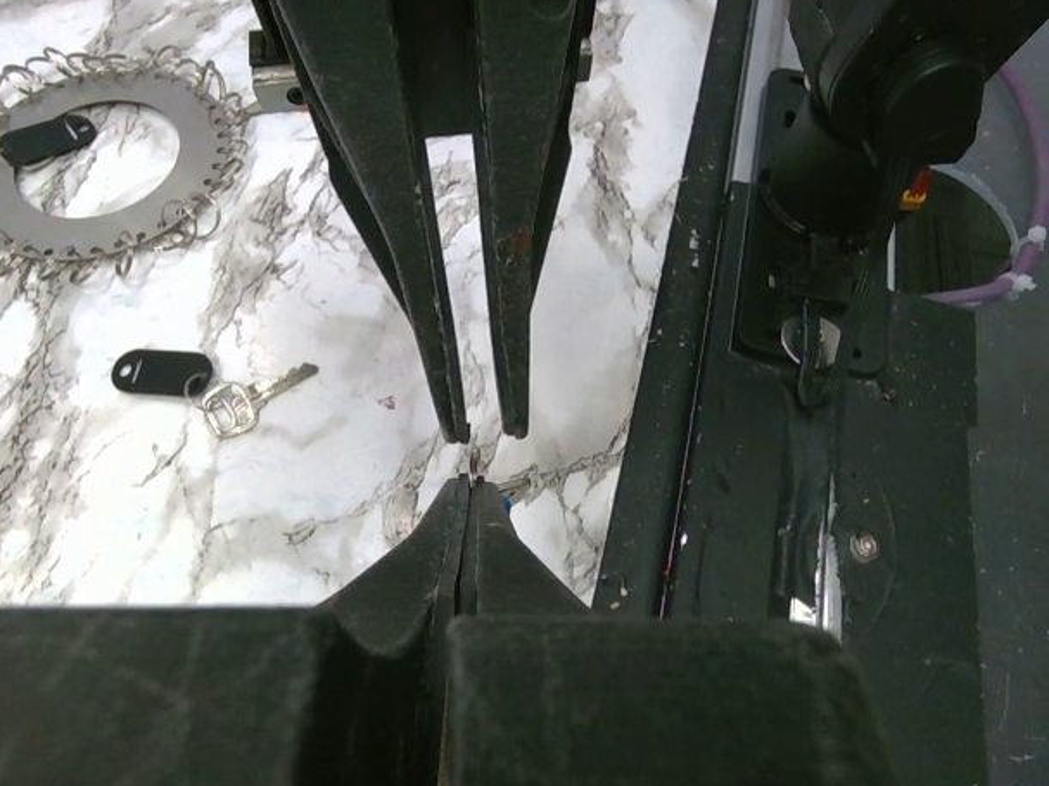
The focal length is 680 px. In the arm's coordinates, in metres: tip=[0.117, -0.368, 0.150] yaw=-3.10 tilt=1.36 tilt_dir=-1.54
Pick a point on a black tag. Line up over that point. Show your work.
Black tag: pixel (144, 370)
Going straight down, the gripper lands at: (477, 618)
Error right in the image ≈ -0.154 m
Error up in the image ≈ 0.108 m
Image right, in the arm's axes = (cos(yaw), sin(yaw)) = (cos(-3.10), sin(-3.10)) = (-0.999, -0.042)
Image up, in the arm's axes = (-sin(yaw), cos(yaw)) = (0.042, -0.999)
Move = error right * image right + error up * image up = -0.154 * (-0.999, -0.042) + 0.108 * (0.042, -0.999) = (0.158, -0.101) m
Goal = tip + move = (0.117, -0.368) + (0.158, -0.101) = (0.275, -0.469) m
Length of the move = sqrt(0.158^2 + (-0.101)^2) = 0.188 m
Lined up before the move (within 0.02 m)? 0.188 >= 0.02, so no
